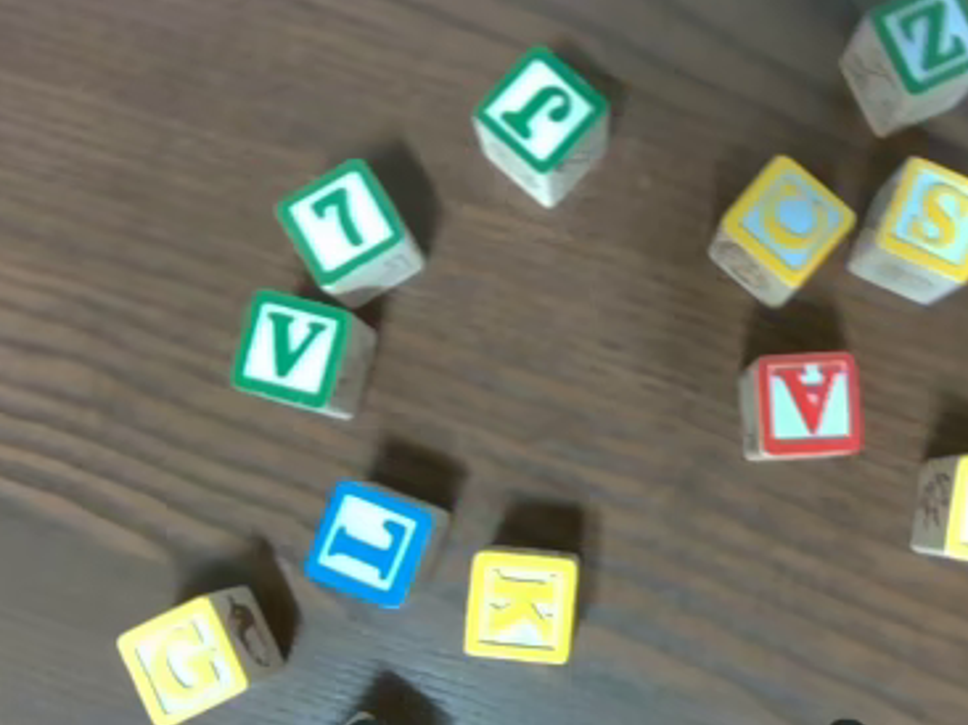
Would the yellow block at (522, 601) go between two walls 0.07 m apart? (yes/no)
yes
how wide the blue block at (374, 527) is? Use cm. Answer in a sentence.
The width across the blue block at (374, 527) works out to 3.1 cm.
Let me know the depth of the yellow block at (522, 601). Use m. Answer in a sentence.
The distance between the lens and the yellow block at (522, 601) is 0.248 m.
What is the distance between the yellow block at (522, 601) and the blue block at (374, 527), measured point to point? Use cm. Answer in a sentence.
Measured point to point, the yellow block at (522, 601) and the blue block at (374, 527) are 4.8 cm apart.
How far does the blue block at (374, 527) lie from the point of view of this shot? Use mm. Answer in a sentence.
The blue block at (374, 527) has a depth from the camera of 249 mm.
